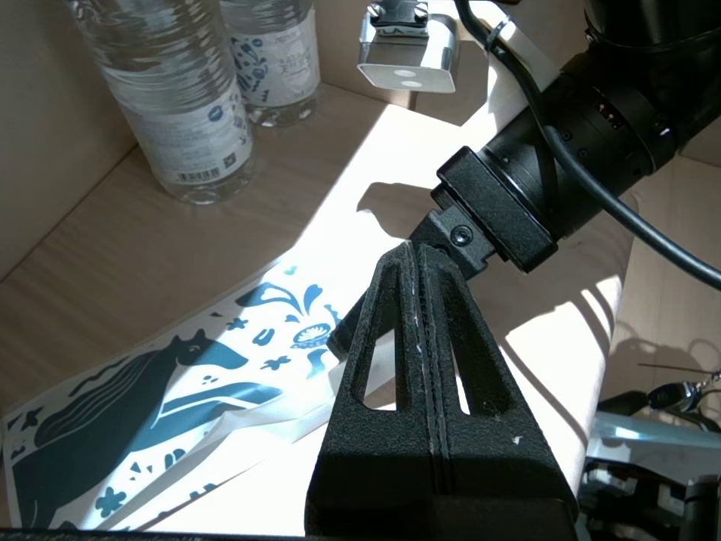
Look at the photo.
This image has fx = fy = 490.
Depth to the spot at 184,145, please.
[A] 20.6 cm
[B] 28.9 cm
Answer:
B
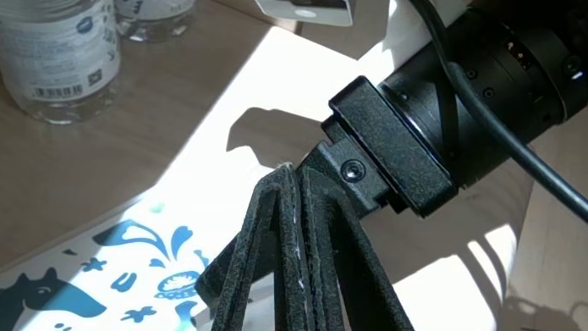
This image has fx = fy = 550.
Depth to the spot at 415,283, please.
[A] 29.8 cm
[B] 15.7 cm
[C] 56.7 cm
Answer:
A
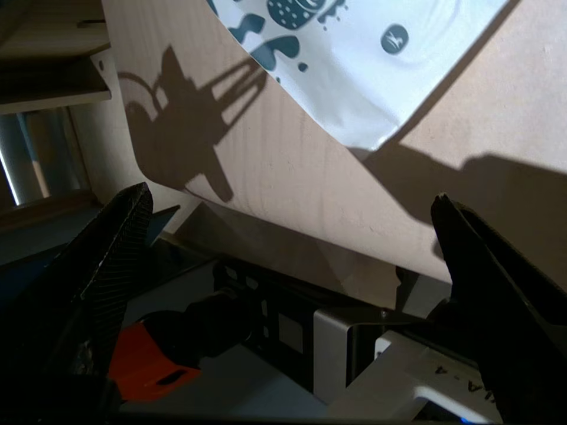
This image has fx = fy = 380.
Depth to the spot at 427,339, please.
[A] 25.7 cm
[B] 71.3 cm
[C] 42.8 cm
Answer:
C
